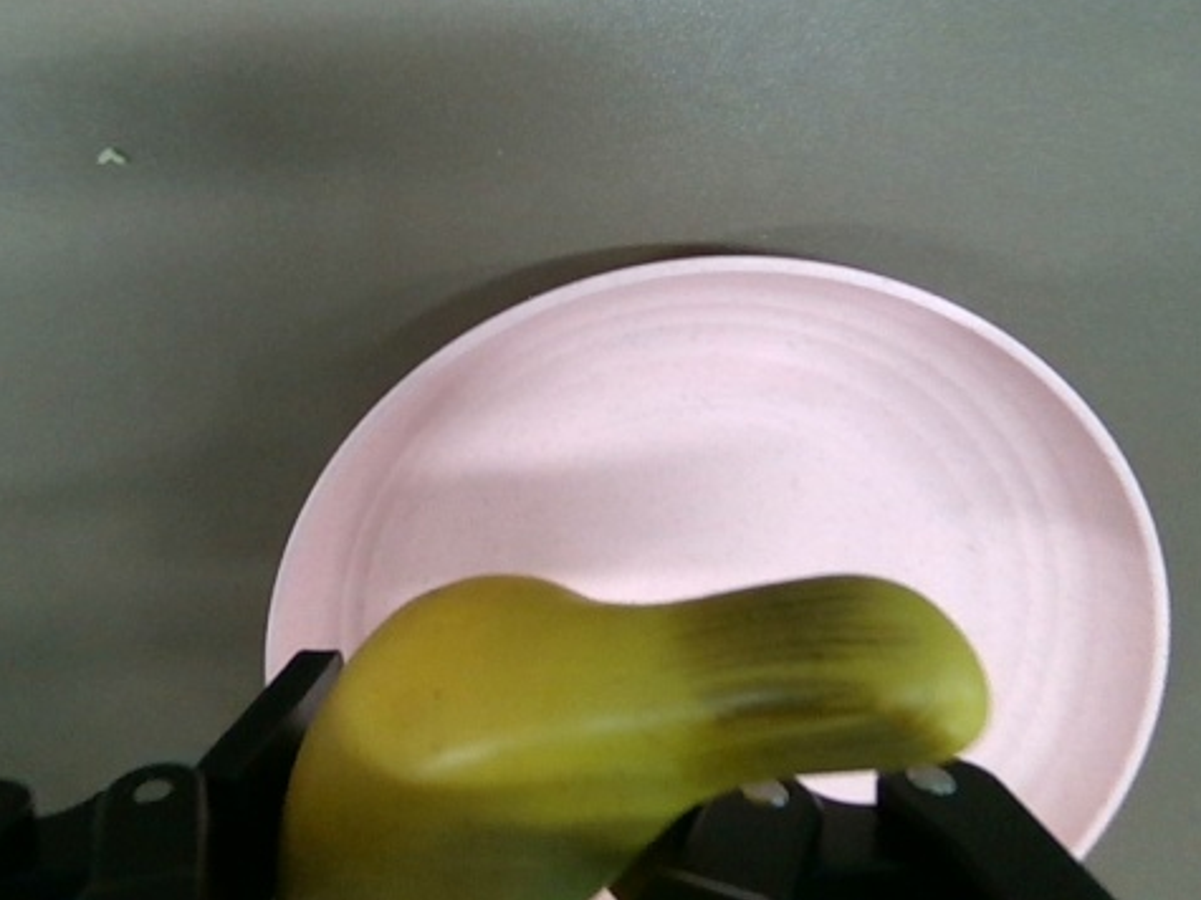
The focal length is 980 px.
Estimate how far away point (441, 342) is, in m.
0.220
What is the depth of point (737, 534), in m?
0.223
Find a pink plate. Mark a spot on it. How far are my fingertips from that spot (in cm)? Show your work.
Where the fingertips would meet: at (442, 696), depth: about 16.4 cm
Pink plate: at (754, 463), depth: about 21.8 cm
Forward = object depth - fingertip depth = 21.8 - 16.4 = 5.4 cm
Right of the fingertips: about 6.6 cm
Down from the fingertips: about -3.2 cm
Total distance = sqrt(forward^2 + right^2 + down^2) = sqrt(5.4^2 + 6.6^2 + (-3.2)^2) = 9.1 cm
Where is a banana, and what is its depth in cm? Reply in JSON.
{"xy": [651, 704], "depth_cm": 10.7}
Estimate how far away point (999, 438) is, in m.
0.210
